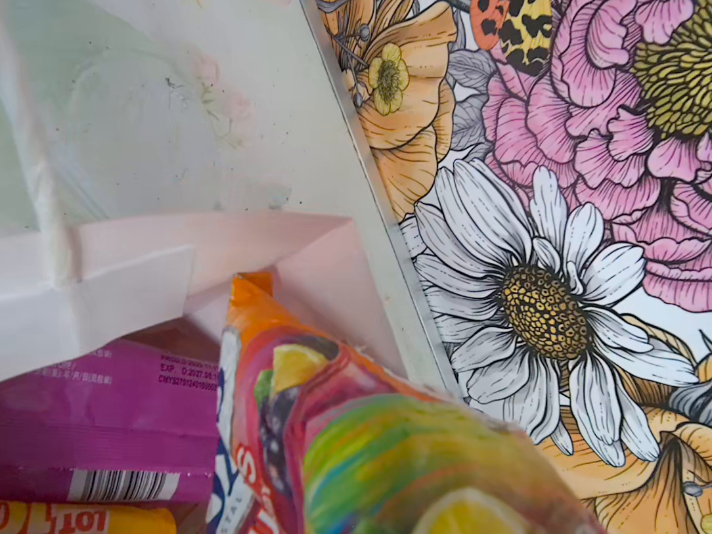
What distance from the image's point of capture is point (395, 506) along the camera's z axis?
0.070 m

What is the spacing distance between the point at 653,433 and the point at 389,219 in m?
0.347

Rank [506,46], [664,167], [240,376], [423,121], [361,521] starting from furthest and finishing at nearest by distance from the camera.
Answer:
[423,121] → [506,46] → [664,167] → [240,376] → [361,521]

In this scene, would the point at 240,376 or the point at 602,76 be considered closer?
the point at 240,376

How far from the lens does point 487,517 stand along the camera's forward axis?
0.224 feet

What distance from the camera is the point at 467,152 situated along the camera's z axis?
476 millimetres

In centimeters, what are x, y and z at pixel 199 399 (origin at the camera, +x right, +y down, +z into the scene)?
(-8.2, 6.5, 22.0)

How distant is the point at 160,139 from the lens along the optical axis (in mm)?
383

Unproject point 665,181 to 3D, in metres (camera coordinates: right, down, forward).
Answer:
(0.241, -0.059, 0.366)

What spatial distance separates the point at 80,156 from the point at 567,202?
409mm

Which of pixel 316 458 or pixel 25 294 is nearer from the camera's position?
pixel 316 458

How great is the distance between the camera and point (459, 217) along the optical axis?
1.652 ft

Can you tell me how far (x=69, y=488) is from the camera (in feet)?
0.586

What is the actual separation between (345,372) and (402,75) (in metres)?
0.460

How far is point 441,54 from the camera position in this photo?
46.7 centimetres

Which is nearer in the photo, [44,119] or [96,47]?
[44,119]

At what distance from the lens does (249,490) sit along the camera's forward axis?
110 millimetres

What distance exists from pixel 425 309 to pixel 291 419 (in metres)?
0.483

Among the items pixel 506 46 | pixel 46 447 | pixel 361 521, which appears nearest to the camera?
pixel 361 521

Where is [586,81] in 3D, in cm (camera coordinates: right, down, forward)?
(18.5, -13.7, 38.7)

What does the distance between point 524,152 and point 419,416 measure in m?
0.398

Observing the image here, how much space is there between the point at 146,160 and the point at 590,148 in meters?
0.371

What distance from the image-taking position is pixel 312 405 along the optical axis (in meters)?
0.091
